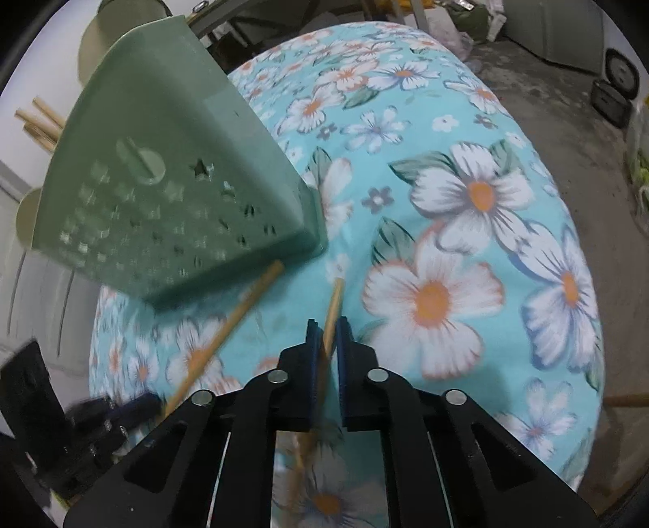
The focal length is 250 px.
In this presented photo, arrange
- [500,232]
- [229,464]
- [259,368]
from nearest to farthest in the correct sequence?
[229,464], [500,232], [259,368]

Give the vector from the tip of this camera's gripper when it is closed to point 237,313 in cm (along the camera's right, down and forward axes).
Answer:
(-5.3, -1.1, 0.1)

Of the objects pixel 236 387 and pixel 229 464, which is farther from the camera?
pixel 236 387

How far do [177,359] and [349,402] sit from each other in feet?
0.452

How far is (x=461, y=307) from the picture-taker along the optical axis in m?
0.089

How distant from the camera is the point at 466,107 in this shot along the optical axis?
117mm

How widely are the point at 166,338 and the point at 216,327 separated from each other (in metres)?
0.061

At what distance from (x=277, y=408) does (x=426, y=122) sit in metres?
0.161

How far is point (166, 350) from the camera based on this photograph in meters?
0.149

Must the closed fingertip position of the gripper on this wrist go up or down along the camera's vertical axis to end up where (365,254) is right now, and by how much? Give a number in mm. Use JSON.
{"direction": "up", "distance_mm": 43}

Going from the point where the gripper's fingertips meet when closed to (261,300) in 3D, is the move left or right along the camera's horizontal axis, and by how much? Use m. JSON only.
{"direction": "left", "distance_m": 0.039}

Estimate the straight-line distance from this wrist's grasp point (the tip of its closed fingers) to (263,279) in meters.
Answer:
0.048

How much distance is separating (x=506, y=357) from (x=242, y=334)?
127mm

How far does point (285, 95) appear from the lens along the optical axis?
0.212 meters

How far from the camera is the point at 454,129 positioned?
0.380 feet

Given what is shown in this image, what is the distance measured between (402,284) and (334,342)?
1.54 inches

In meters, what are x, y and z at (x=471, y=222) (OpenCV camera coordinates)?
(0.063, -0.020, 0.099)

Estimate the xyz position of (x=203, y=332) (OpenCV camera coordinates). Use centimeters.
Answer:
(-8.1, 4.1, 13.8)

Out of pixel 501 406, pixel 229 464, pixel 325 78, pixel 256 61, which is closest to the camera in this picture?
pixel 229 464

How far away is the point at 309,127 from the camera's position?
0.168 m

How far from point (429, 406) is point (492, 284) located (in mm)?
55

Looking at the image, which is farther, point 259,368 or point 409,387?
point 259,368

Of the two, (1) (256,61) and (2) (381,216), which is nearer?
(2) (381,216)

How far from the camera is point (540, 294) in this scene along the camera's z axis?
0.245 feet

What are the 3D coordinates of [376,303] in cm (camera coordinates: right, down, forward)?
(1.9, 1.5, 10.5)

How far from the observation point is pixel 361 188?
130mm

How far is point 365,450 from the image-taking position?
0.082 metres
